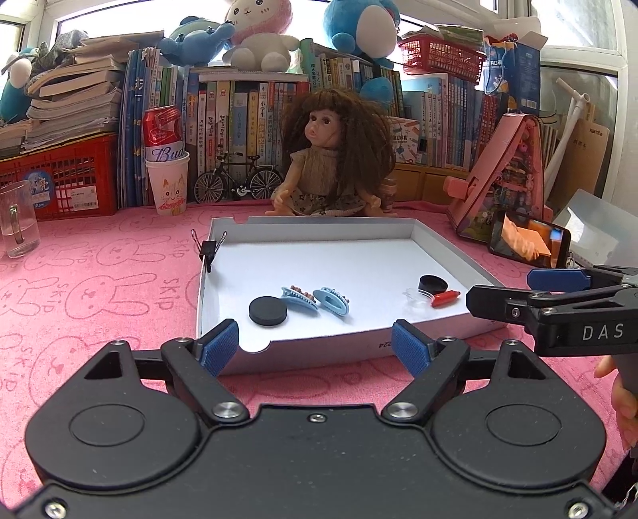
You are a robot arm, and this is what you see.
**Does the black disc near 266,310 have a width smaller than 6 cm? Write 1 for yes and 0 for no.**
1

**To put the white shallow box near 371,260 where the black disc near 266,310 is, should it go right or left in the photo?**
left

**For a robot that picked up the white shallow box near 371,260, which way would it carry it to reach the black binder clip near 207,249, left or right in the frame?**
left

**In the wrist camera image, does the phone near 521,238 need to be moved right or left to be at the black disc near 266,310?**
left

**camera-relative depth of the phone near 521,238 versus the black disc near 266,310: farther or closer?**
farther

